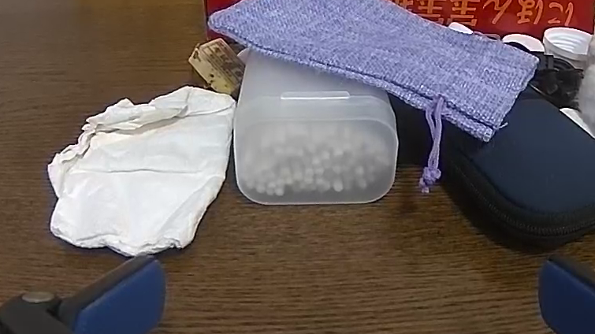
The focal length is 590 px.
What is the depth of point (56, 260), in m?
0.207
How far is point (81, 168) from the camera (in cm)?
23.9
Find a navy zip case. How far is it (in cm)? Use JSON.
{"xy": [538, 173], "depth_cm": 22.7}
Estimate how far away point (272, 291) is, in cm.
20.4
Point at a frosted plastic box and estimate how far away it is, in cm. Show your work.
Location: (315, 145)
Opposite edges: (234, 124), (398, 144)
Size in pixels = √((398 - 234)² + (144 - 124)²) = 165 px
Actual size ≈ 6.5 cm
Depth = focal length · actual size / size in pixels = 590 · 6.5 / 165 = 23.2 cm
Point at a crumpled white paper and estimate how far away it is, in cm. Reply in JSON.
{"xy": [143, 168], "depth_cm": 24.3}
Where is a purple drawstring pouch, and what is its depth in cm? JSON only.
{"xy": [372, 50], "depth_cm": 26.2}
